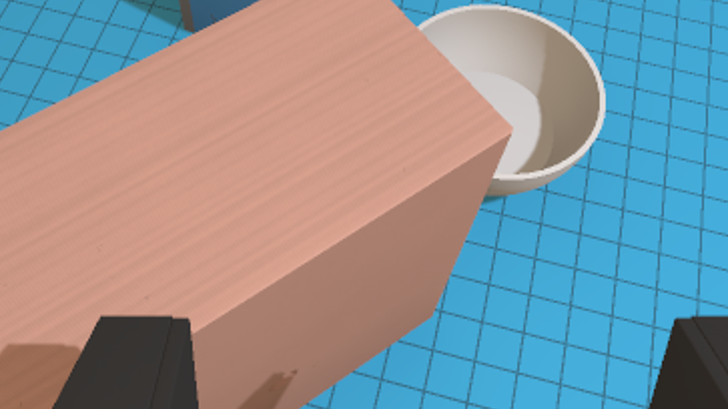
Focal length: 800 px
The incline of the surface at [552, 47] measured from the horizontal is 80°.
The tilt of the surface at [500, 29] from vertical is 12°.
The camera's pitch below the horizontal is 62°.
